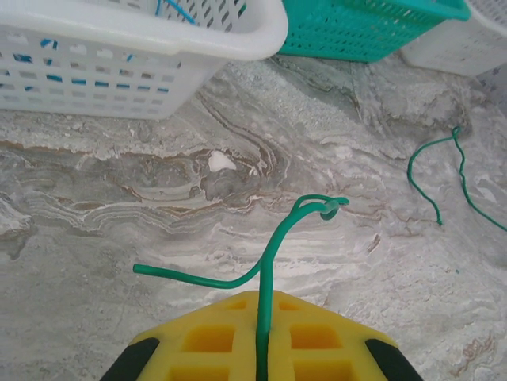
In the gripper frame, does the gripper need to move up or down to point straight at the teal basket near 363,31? Up.
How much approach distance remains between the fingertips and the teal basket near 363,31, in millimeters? Around 288 millimeters.
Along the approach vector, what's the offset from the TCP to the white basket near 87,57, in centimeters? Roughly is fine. Around 8 centimeters.
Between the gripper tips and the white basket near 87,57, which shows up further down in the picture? The gripper tips.
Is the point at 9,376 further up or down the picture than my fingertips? Down.
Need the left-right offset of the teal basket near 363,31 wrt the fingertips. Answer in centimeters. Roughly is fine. Right 10 centimeters.
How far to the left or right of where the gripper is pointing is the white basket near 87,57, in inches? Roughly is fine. Left 3 inches.
